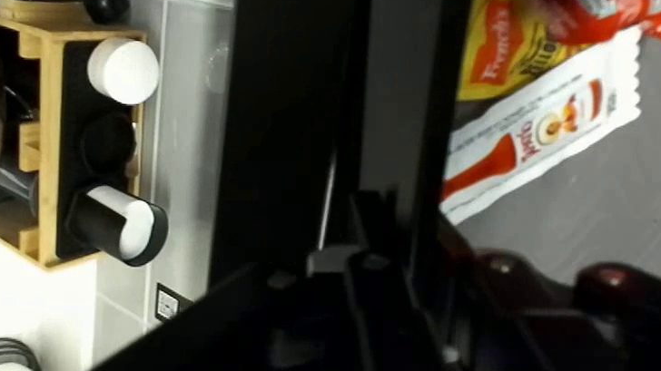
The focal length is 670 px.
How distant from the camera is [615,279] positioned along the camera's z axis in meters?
0.124

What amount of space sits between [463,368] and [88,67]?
1.964ft

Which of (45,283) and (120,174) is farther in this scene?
(45,283)

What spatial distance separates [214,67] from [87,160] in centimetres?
16.4

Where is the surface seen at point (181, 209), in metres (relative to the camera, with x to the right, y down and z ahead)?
(-0.169, 0.027, 0.741)

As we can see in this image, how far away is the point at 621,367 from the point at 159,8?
2.204 ft

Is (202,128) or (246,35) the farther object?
(202,128)

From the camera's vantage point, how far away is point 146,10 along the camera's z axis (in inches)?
27.66

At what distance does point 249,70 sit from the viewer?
8.72 inches

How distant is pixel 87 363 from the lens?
89.2 centimetres

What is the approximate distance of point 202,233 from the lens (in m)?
0.730

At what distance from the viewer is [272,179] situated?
22.7 cm

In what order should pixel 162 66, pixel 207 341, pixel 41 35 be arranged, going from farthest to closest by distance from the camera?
pixel 162 66 → pixel 41 35 → pixel 207 341

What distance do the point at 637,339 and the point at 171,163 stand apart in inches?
26.06

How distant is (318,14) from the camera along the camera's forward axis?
0.204 metres

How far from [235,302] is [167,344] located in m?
0.015

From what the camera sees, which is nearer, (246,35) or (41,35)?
(246,35)

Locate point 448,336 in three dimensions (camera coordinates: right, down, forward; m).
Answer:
(0.024, 0.031, 0.140)

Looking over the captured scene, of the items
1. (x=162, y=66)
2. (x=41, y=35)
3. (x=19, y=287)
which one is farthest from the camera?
(x=19, y=287)

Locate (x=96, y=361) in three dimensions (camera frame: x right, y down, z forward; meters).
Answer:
(-0.318, 0.239, 0.886)

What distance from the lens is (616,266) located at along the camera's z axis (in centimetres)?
12.9

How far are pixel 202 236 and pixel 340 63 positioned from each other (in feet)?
1.819

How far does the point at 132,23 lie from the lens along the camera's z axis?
0.720m
